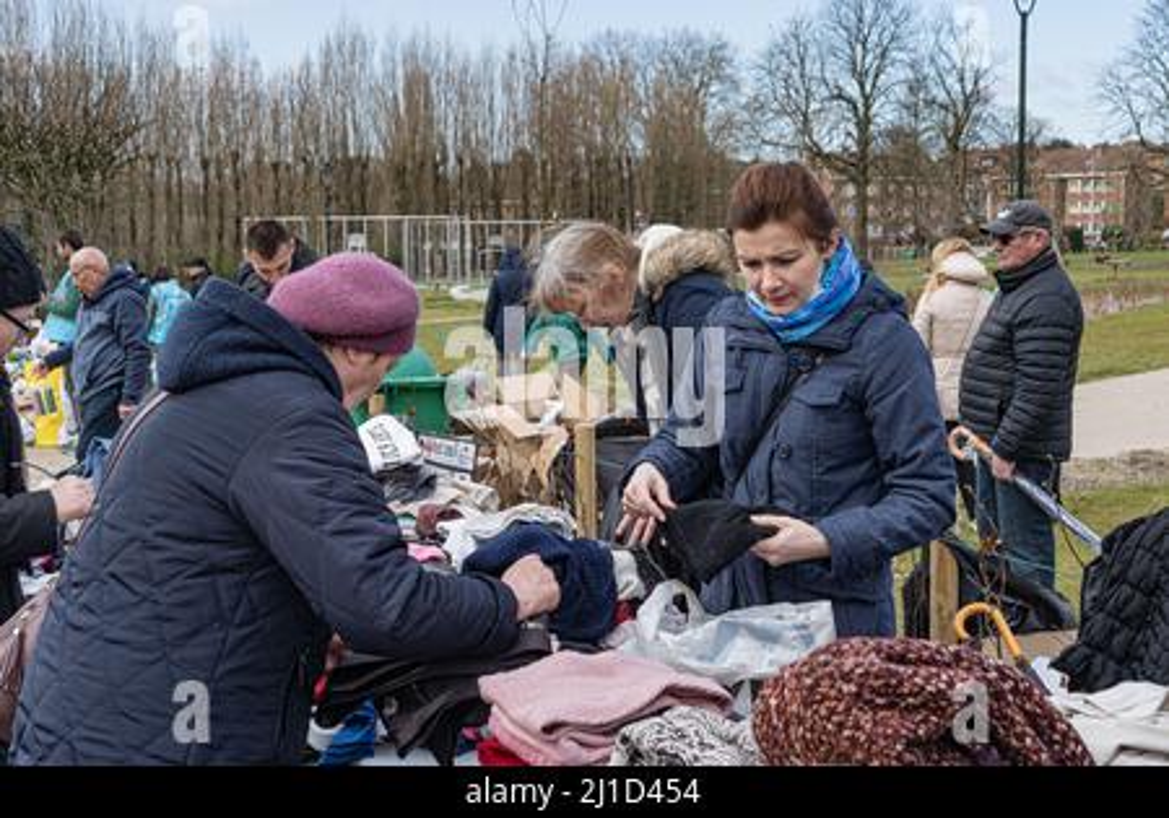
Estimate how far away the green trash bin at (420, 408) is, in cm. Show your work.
Endpoints: (384, 406), (446, 406)
Actual span ≈ 29.7 cm
Apparent span = 446 - 384 = 62 px
Focal length ≈ 1270 px
Depth = focal length · actual span / apparent span = 1270 · 29.7 / 62 = 608.4 cm
